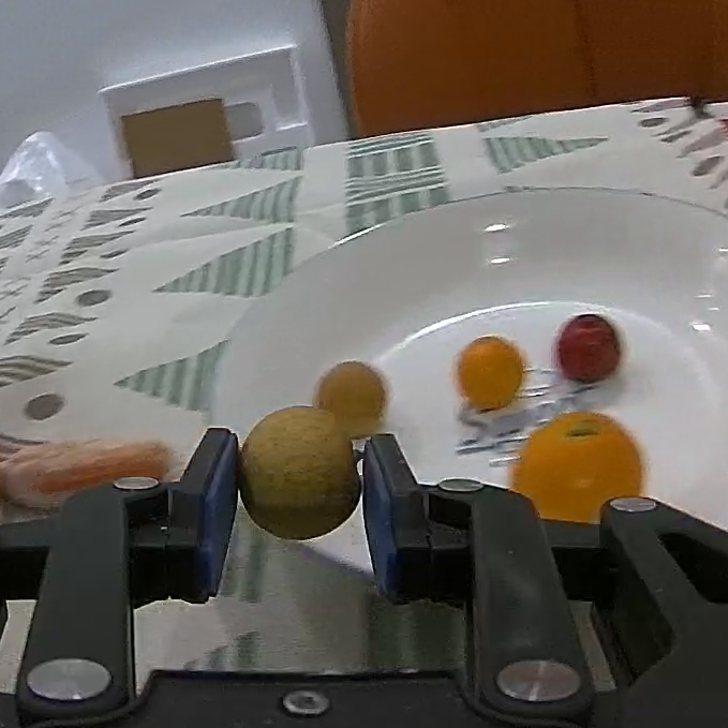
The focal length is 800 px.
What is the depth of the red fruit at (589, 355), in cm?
27.8
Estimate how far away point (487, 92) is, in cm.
71.5
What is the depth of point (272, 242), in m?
0.428
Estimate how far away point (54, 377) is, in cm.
35.2
